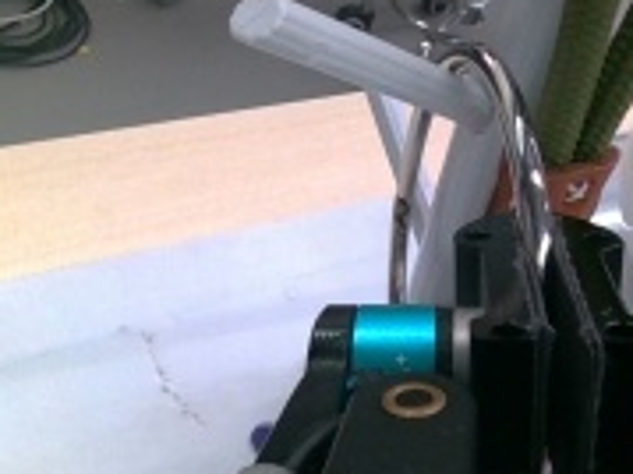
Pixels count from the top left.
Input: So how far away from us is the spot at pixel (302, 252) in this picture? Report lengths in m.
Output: about 0.278 m
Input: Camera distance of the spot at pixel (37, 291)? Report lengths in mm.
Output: about 259 mm
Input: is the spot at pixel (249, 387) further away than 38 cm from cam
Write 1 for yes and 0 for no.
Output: 0
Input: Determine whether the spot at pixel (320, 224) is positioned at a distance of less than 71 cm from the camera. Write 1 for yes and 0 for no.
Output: 1
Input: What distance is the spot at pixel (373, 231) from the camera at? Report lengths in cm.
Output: about 28.8 cm
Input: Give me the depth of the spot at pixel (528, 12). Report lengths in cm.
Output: about 11.1 cm
